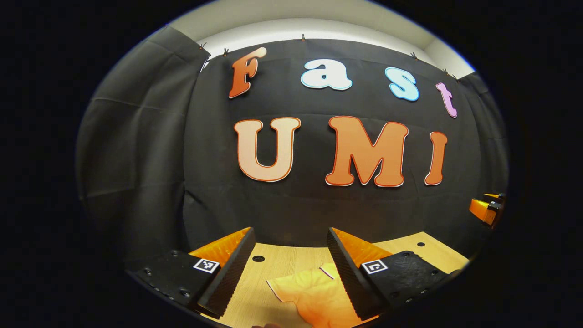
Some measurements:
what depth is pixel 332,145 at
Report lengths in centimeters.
About 57.0 centimeters from the camera.
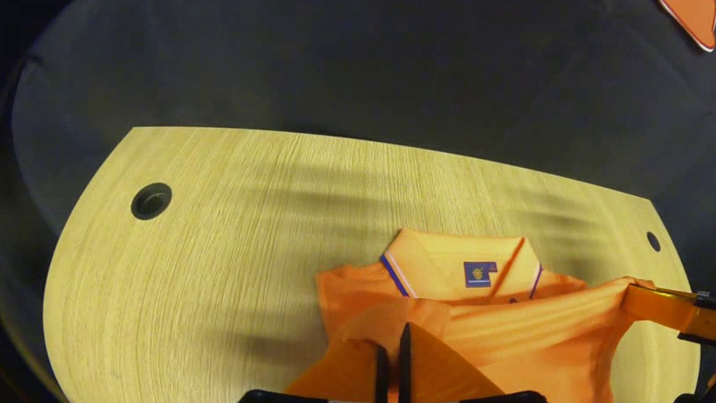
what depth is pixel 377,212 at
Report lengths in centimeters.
About 30.7 centimeters from the camera.
